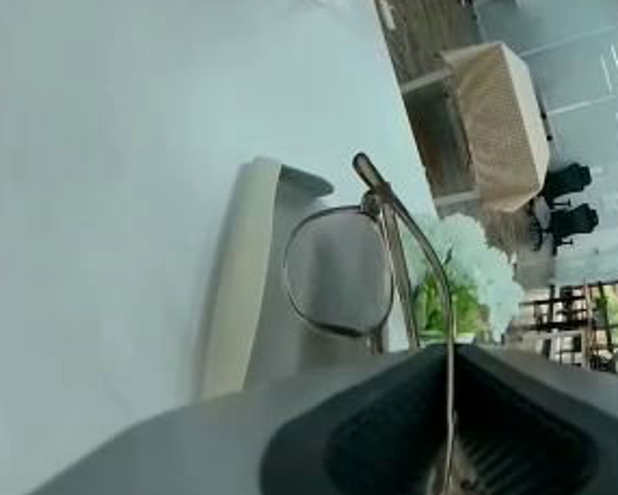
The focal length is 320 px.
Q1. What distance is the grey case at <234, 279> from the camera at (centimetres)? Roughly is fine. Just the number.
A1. 20

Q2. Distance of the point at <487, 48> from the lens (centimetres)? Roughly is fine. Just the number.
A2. 121

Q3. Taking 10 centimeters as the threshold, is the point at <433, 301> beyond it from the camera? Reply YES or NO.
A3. YES

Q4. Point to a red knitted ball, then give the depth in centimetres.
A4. No red knitted ball visible

